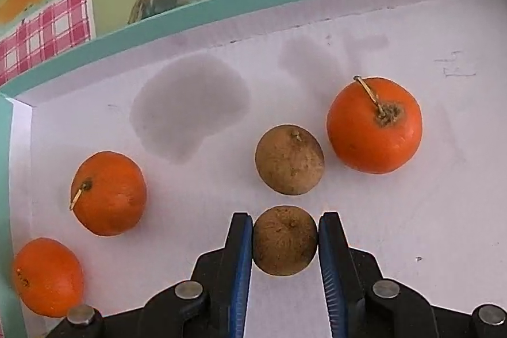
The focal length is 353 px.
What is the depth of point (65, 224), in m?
0.159
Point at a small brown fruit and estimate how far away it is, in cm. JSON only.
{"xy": [284, 241], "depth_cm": 12.2}
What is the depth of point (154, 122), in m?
0.165
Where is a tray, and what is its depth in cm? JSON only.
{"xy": [13, 151], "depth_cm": 16.3}
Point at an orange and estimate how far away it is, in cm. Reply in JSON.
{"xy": [373, 124], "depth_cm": 11.8}
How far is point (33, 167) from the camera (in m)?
0.172
